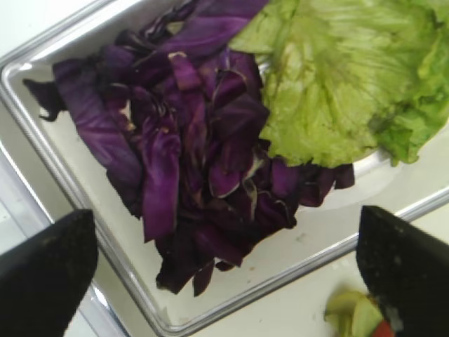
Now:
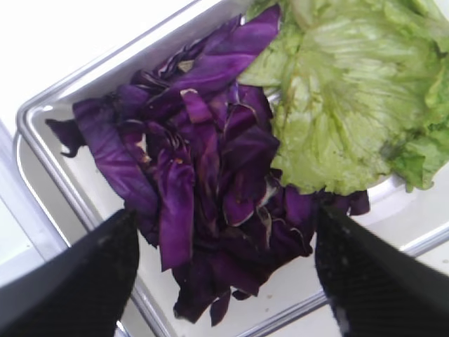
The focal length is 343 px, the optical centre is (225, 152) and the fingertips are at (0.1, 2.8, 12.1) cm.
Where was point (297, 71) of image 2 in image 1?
[292, 38]
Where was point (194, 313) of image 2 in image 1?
[177, 284]
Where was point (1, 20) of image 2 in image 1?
out of view
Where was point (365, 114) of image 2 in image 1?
[356, 86]
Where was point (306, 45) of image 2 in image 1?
[301, 11]
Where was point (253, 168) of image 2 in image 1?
[241, 139]
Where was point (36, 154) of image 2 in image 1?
[13, 116]
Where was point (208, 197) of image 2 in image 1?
[194, 167]
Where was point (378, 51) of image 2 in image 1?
[374, 19]
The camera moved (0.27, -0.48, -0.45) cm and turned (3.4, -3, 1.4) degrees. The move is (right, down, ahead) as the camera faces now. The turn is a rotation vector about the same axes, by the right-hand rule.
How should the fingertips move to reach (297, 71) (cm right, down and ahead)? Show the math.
In image 1: (292, 38)
Lens distortion: small
Without the rotation = (292, 38) rotated by (-3.4, 3, -1.4) degrees = (307, 57)
Shift in y = 57 - 71 = -14 px
Pixels from centre = 57 - 152 = -95 px
Depth = (focal length × move down - pixels from centre × move ahead) / shift = (343 × (-0.48) - (-95) × (-0.45)) / (-14) = (-164.64 - 42.75) / (-14) = -207.39 / (-14) = 14.8 cm
Right of the camera = (x - centre x) × depth / focal length = (297 - 225) × 14.8 / 343 = 3.1 cm
Down from the camera = (y - centre y) × depth / focal length = (71 - 152) × 14.8 / 343 = -3.5 cm
Offset = (right, down, depth) - fingertips = (3.1, -3.5, 14.8) - (0.1, 2.8, 12.1) = (3.0, -6.3, 2.7) cm
Between the fingers? no
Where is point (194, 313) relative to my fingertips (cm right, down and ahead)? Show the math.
In image 1: (177, 284)
Lens distortion: small
Without the rotation = (177, 284) rotated by (-3.4, 3, -1.4) degrees = (198, 308)
Shift in y = 308 - 313 = -5 px, too small to triangulate
Estimated depth ≈ 16.4 cm
Right of the camera = (x - centre x) × depth / focal length = (194 - 225) × 16.4 / 343 = -1.5 cm
Down from the camera = (y - centre y) × depth / focal length = (313 - 152) × 16.4 / 343 = 7.7 cm
Offset = (right, down, depth) - fingertips = (-1.5, 7.7, 16.4) - (0.1, 2.8, 12.1) = (-1.6, 4.9, 4.3) cm
Between the fingers? no
